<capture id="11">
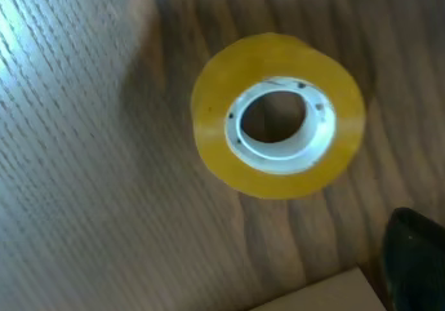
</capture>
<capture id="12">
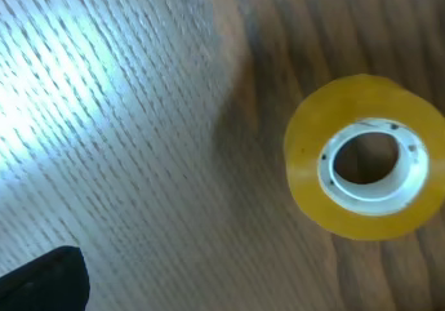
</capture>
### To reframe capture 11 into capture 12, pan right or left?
left

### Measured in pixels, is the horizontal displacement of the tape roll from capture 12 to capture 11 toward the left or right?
left

